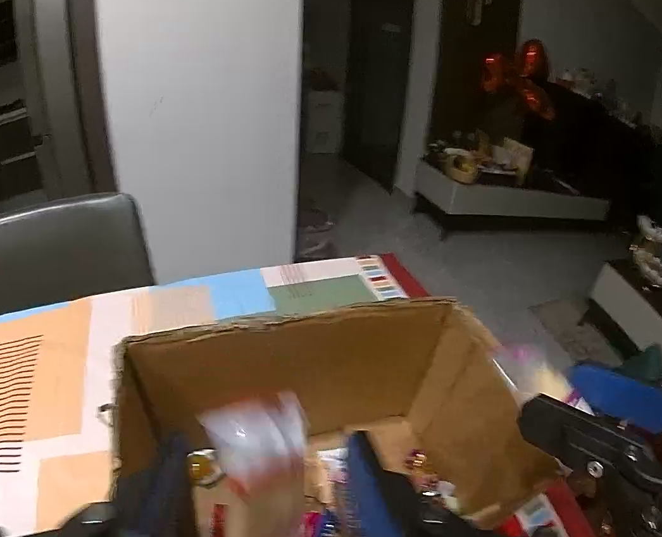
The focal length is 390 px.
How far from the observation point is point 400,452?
1.040 ft

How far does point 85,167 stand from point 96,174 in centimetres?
9.4

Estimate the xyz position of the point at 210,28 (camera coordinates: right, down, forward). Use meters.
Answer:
(-0.306, -0.722, 0.945)

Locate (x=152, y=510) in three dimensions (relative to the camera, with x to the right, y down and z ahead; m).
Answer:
(-0.041, 0.057, 0.072)

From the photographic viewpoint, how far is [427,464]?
0.306 meters

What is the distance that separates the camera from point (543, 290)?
2013mm

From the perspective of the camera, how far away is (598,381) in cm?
13.1

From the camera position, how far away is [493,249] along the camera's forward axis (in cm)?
231.3

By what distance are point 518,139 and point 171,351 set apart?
2699mm

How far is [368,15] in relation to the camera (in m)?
2.594

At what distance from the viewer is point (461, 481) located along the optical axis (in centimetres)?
26.4

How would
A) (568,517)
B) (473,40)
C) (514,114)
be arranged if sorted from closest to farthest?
(568,517) → (473,40) → (514,114)

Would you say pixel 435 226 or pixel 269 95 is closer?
pixel 269 95

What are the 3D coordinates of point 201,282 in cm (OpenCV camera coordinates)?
(-17.4, 1.6, 50.6)

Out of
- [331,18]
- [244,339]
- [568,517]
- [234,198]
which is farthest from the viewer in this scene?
[331,18]

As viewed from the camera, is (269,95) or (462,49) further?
(462,49)

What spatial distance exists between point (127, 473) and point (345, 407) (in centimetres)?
19.6

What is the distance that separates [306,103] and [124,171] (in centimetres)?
236.7

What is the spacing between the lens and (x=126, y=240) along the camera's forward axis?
1.670 feet

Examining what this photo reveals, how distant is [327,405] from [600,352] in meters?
1.981

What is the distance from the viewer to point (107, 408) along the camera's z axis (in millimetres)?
318

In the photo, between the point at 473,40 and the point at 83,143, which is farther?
the point at 473,40

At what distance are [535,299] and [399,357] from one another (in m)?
1.956
